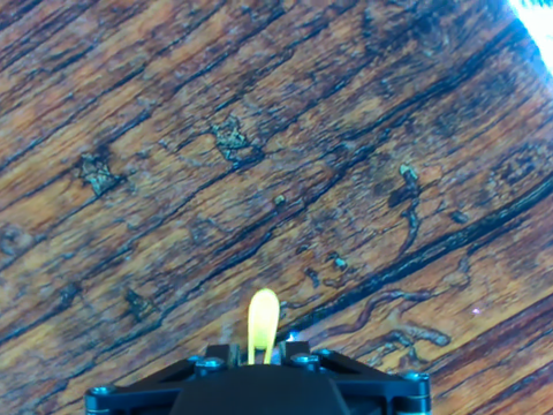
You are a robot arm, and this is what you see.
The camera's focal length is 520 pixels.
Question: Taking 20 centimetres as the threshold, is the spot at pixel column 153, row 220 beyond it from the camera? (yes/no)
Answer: yes

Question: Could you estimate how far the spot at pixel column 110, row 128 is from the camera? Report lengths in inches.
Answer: 11.2 inches

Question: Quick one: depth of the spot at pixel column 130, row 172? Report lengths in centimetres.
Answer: 28.6 centimetres

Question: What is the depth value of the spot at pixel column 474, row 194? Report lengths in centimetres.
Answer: 29.9 centimetres

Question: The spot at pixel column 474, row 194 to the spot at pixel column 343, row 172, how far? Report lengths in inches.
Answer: 3.0 inches

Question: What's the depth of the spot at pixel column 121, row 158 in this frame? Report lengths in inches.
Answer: 11.2 inches

